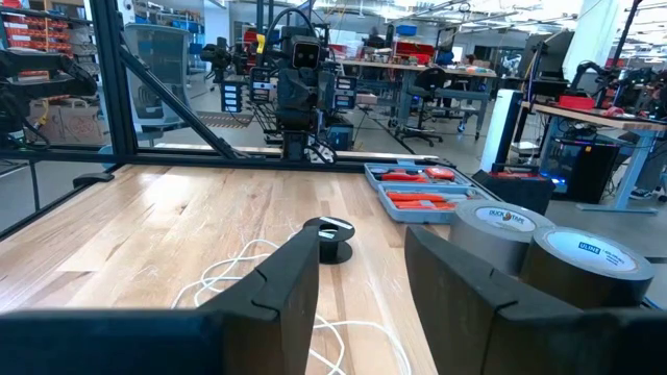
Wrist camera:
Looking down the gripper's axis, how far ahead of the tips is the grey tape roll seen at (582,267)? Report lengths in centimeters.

17.6 centimeters

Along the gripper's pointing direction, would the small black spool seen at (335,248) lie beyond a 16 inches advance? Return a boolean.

False

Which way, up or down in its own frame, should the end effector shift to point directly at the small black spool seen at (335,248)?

Down

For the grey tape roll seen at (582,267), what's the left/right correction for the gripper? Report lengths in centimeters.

Right by 23.0 centimeters

